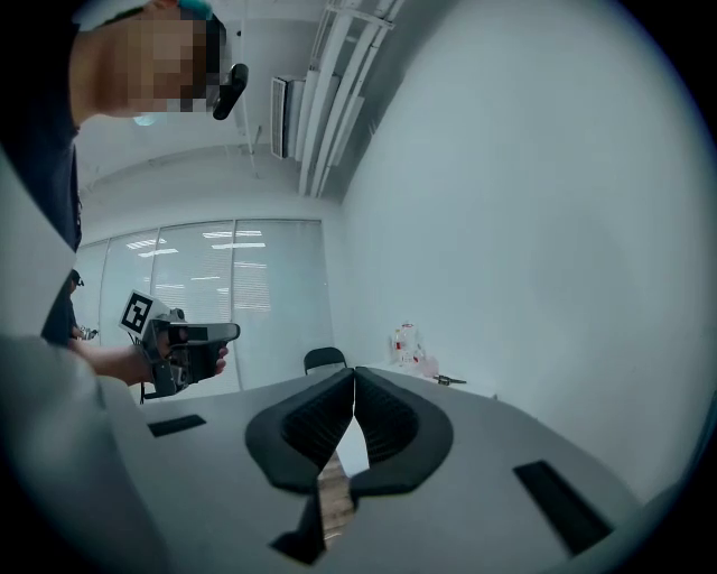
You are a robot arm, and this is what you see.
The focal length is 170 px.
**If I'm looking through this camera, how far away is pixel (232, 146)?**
177.3 centimeters

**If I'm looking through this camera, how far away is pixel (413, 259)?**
96.5 centimeters

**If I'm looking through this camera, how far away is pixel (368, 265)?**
155.6 centimeters

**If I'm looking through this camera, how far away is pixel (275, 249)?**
190.8 centimeters

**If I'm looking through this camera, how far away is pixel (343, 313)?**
200.0 centimeters

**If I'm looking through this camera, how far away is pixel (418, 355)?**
87.2 centimeters

